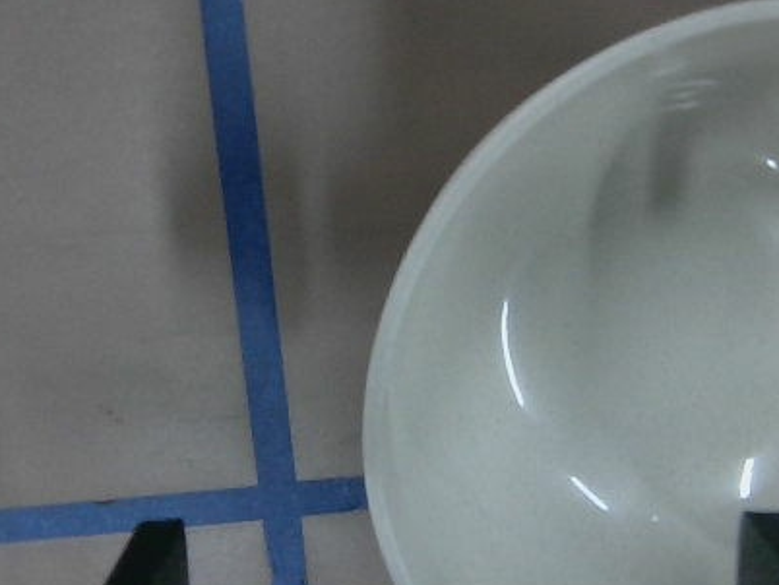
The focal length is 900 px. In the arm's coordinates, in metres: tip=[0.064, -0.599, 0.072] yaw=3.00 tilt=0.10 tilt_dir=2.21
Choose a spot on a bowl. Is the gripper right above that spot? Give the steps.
Bowl: at (698, 297)
Spot straight below the gripper: (417, 386)
Gap right in the image ≈ 0.071 m
Gap up in the image ≈ 0.022 m
Image right, in the arm's axes = (cos(yaw), sin(yaw)) = (cos(3.00), sin(3.00)) = (-0.990, 0.141)
Image up, in the arm's axes = (-sin(yaw), cos(yaw)) = (-0.141, -0.990)
Move = gap right × image right + gap up × image up = 0.071 × (-0.990, 0.141) + 0.022 × (-0.141, -0.990) = (-0.073, -0.012) m
Target = tip + move = (0.064, -0.599) + (-0.073, -0.012) = (-0.009, -0.611) m
Distance to move = √((-0.073)² + (-0.012)²) = 0.074 m
Lined up (within 0.02 m)? 0.074 ≥ 0.02, so no
